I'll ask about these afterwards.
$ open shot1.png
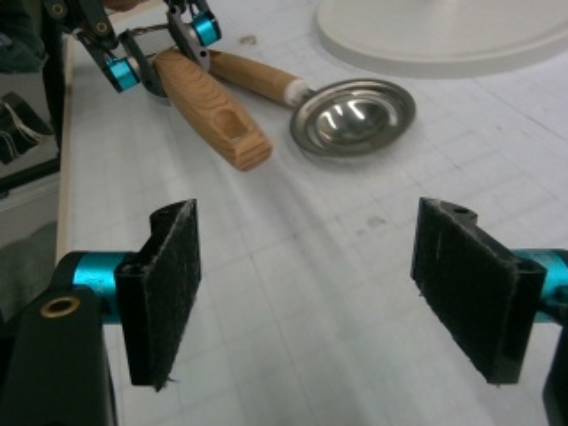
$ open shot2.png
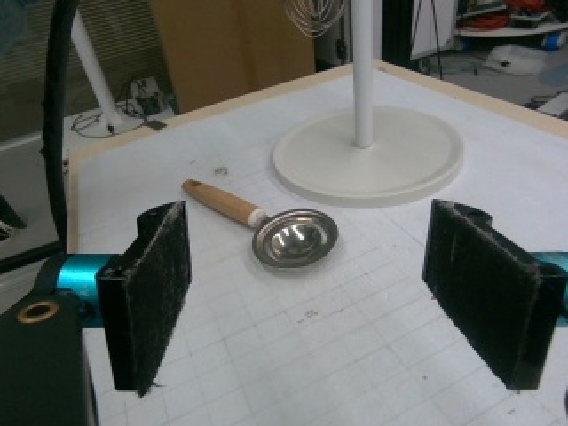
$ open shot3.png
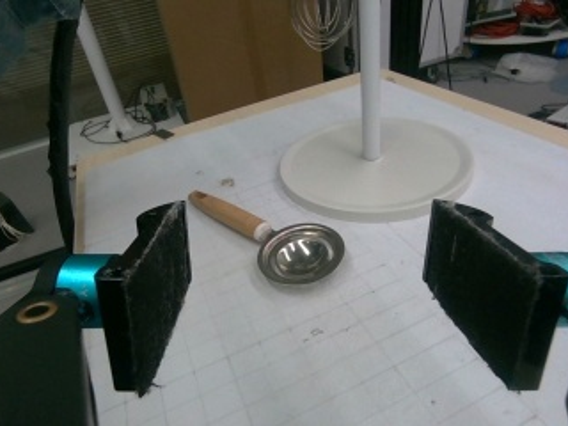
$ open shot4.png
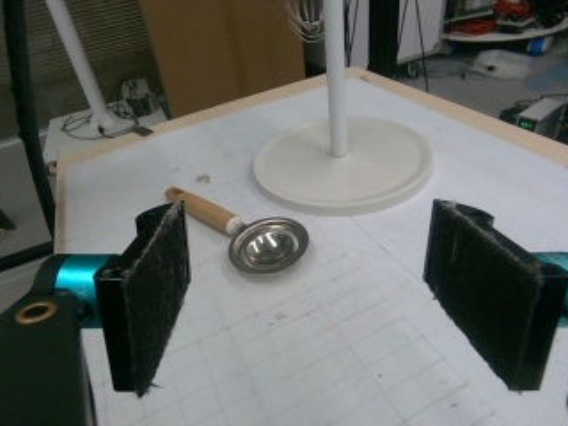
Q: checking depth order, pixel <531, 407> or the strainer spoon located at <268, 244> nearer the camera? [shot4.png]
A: That's pixel <531, 407>.
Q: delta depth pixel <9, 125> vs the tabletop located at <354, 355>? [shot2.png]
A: About 217.3 centimetres further away.
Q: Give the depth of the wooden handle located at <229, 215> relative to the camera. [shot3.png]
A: It's roughly 37.0 centimetres from the lens.
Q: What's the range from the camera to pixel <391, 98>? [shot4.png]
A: Maybe 60.4 centimetres.
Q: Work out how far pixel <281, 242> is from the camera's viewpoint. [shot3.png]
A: I'd say 33.6 centimetres.
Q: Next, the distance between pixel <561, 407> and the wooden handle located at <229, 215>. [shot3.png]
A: Somewhere around 27.6 centimetres.
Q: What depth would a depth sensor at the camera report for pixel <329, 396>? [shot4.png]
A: Somewhere near 24.1 centimetres.
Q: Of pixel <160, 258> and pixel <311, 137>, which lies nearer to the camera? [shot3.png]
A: That would be pixel <160, 258>.
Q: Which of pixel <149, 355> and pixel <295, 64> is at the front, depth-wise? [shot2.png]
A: Pixel <149, 355> is closer to the camera.
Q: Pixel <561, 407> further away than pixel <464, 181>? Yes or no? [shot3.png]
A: No.
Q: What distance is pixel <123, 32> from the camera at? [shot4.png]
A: The camera is 234.7 centimetres from pixel <123, 32>.
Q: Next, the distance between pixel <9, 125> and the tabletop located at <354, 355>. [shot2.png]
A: roughly 291.9 centimetres
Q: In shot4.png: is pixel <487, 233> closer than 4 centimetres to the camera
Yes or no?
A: No.
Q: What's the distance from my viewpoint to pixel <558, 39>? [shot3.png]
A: I'd estimate 242.5 centimetres.
